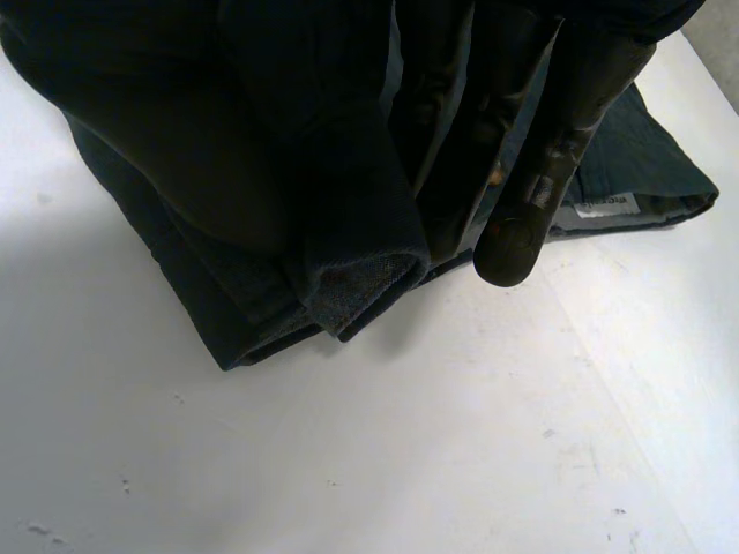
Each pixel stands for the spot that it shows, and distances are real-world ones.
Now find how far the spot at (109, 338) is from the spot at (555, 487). 0.159 m.
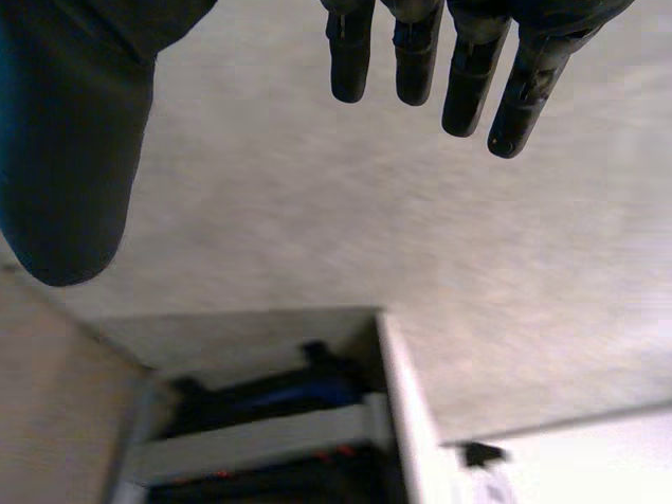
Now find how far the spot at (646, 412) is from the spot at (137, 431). 1.898 m.
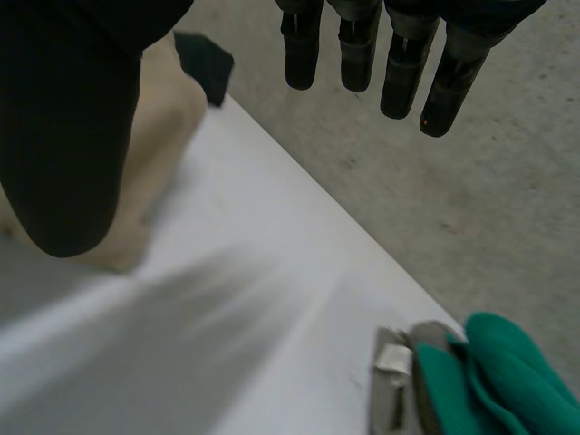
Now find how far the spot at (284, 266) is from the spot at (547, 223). 0.462 m.
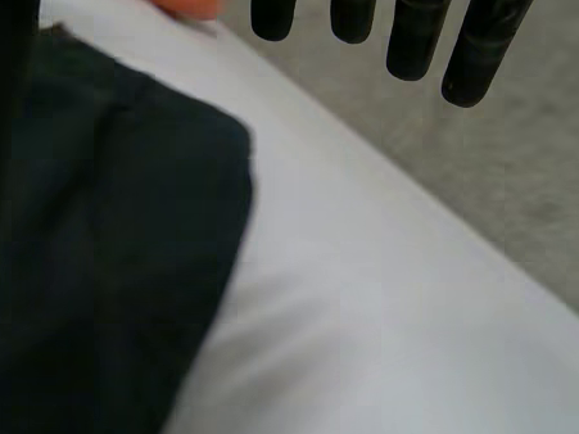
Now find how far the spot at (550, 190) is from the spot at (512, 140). 0.074 m.
